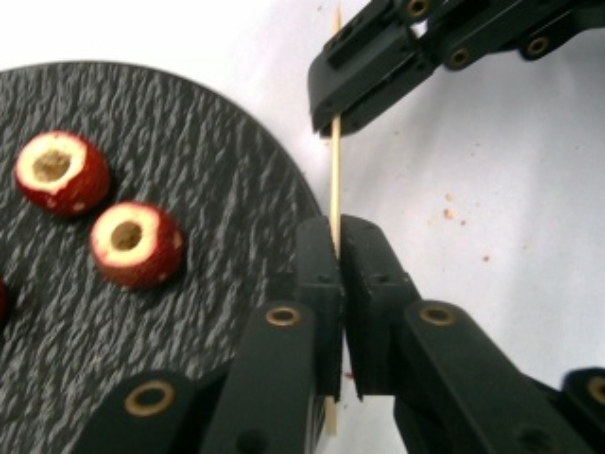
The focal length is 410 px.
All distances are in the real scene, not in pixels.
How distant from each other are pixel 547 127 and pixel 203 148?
0.155 m

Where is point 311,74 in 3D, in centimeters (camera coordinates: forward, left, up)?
(14.1, -0.3, 5.3)

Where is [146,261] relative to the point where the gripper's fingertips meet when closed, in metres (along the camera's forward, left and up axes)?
(0.017, 0.057, -0.005)

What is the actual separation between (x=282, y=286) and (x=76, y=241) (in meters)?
0.106

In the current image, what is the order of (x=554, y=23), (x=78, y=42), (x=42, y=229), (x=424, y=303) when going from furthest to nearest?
1. (x=78, y=42)
2. (x=42, y=229)
3. (x=554, y=23)
4. (x=424, y=303)

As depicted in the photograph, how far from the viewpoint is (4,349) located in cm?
13.6

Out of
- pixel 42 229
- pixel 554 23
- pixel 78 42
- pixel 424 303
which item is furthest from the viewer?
pixel 78 42

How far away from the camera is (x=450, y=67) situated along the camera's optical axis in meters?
0.127

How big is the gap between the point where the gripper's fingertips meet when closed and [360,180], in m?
0.072

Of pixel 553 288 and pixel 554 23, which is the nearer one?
pixel 554 23

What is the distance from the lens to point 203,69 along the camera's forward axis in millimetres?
201

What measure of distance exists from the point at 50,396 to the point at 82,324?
0.024 meters

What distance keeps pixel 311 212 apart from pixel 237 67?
100mm

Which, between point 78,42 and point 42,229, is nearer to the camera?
point 42,229

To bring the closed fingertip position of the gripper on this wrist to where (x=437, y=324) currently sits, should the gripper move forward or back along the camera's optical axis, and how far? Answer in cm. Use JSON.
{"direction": "back", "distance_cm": 4.5}

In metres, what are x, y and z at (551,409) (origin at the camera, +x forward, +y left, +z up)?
(0.050, -0.030, -0.022)

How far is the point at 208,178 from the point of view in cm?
15.9

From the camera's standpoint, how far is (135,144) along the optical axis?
165mm

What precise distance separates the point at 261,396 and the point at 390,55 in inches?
4.08

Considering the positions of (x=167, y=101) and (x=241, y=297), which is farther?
(x=167, y=101)

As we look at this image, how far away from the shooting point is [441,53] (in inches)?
4.90

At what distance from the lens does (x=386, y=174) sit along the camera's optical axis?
17.8 centimetres

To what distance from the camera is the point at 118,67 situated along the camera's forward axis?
0.558ft

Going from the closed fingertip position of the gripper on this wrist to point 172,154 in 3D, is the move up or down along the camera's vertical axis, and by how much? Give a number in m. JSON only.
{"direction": "up", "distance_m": 0.036}

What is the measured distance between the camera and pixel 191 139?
0.163 meters

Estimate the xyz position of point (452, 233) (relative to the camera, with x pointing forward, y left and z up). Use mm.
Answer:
(167, -61, -3)

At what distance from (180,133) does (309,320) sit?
12.1 cm
